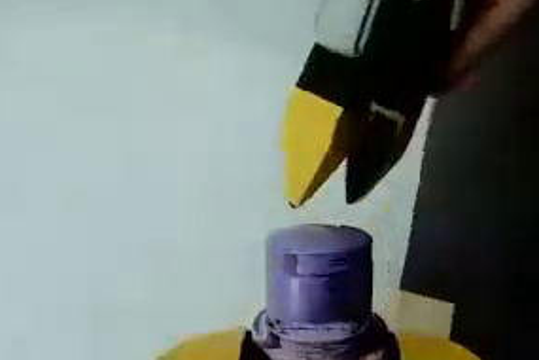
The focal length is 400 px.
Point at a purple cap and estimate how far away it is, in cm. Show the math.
Location: (318, 264)
Edge pixels: (267, 273), (371, 273)
Apparent size = 371 - 267 = 104 px
True size ~ 2.5 cm
Depth = focal length * true size / apparent size = 400 * 2.5 / 104 = 9.6 cm
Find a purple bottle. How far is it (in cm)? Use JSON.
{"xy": [318, 330], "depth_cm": 8.7}
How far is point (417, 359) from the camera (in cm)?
8.4
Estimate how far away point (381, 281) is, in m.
0.54
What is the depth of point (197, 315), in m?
0.49
